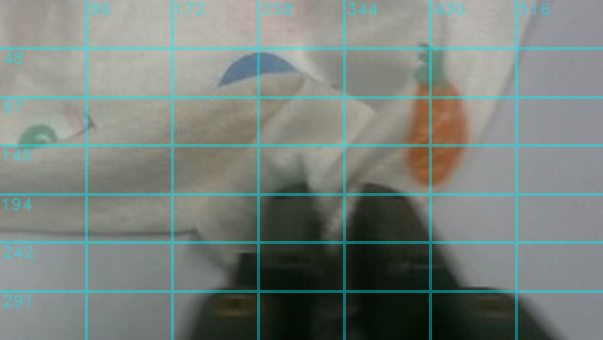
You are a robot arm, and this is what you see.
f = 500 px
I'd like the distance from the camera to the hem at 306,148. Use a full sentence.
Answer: Judging by eye, the hem at 306,148 is 0.103 m from the camera.
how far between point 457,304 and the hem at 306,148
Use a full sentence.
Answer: Point 457,304 and the hem at 306,148 sit about 0.045 m from each other.
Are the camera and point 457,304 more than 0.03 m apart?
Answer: Yes.
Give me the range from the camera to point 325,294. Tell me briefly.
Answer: Point 325,294 lies at roughly 0.093 m from the camera.
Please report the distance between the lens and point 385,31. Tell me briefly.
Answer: Point 385,31 sits 0.114 m from the camera.
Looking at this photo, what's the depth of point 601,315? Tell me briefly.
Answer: Point 601,315 lies at roughly 0.103 m from the camera.
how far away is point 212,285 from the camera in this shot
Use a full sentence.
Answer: Relative to the camera, point 212,285 sits at a depth of 0.094 m.
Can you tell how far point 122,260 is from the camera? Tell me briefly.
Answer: Point 122,260 sits 0.109 m from the camera.
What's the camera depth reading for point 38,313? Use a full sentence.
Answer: In this image, the depth of point 38,313 is roughly 0.107 m.
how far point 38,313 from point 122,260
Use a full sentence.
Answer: The actual distance between point 38,313 and point 122,260 is close to 0.022 m.
